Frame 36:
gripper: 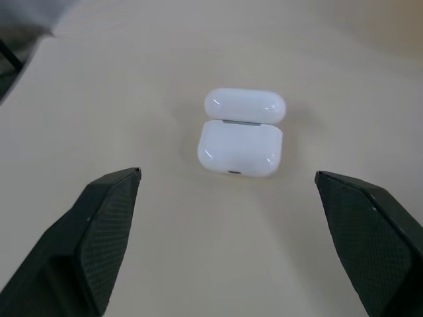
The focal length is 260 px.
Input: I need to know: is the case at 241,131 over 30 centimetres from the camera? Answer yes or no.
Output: no
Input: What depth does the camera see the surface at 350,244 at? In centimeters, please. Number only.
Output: 7.7
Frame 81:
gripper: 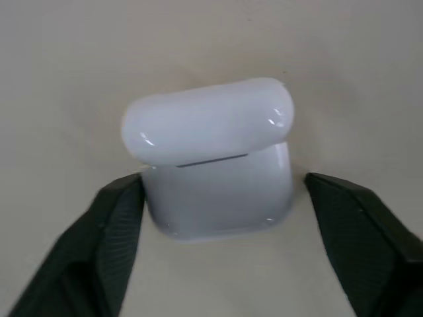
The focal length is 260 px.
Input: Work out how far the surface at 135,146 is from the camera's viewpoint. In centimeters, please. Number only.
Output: 7.5
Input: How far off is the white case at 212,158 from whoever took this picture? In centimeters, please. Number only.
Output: 7.8
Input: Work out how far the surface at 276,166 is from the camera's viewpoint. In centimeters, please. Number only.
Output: 8.4
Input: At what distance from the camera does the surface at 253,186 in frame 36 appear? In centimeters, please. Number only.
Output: 16.7
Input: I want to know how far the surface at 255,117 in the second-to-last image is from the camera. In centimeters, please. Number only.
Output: 17.2
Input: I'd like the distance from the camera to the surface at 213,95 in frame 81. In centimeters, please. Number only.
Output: 7.5
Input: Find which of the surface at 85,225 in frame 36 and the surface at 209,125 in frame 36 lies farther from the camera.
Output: surface at 209,125 in frame 36
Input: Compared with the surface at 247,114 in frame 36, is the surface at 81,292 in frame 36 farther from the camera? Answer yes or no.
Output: no
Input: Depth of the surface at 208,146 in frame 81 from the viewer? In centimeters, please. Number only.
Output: 7.5
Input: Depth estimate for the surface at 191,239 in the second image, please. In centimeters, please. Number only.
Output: 8.9
